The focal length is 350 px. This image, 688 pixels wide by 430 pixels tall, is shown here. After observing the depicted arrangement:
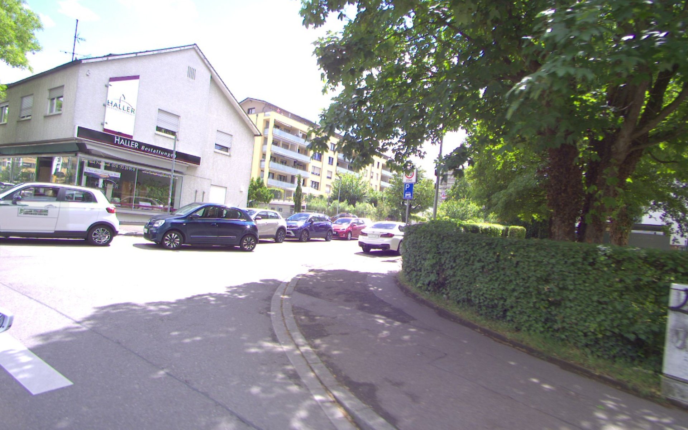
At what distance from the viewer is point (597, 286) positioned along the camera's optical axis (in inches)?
164

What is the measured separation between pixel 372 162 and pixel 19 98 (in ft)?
68.7

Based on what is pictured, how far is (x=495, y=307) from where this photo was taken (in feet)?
17.6

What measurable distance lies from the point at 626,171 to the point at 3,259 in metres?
12.5

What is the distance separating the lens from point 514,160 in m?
11.4

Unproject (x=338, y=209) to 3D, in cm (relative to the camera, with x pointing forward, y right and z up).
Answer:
(4706, -90, 198)

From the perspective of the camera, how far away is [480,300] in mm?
5607

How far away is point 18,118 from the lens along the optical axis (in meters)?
18.7

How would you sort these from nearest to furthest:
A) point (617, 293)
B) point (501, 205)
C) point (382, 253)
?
point (617, 293)
point (501, 205)
point (382, 253)

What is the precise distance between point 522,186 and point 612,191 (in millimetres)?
5869

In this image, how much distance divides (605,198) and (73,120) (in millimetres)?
18673

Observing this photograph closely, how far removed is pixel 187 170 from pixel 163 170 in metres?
1.40

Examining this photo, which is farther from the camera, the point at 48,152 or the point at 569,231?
the point at 48,152

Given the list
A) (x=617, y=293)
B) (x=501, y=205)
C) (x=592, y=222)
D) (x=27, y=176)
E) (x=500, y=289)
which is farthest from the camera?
(x=27, y=176)

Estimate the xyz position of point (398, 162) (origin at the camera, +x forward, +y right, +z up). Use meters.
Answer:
(8.93, 1.33, 1.50)

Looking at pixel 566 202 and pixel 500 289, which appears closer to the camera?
pixel 500 289

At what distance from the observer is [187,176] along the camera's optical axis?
19.8 metres

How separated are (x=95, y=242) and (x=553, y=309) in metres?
11.0

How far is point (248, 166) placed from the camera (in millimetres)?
23500

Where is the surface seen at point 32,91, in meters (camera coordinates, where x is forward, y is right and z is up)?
(17.70, -15.65, 6.40)

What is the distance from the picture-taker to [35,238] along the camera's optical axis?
8.91 metres

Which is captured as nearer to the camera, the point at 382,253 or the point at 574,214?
the point at 574,214

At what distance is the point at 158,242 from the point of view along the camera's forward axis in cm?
1054
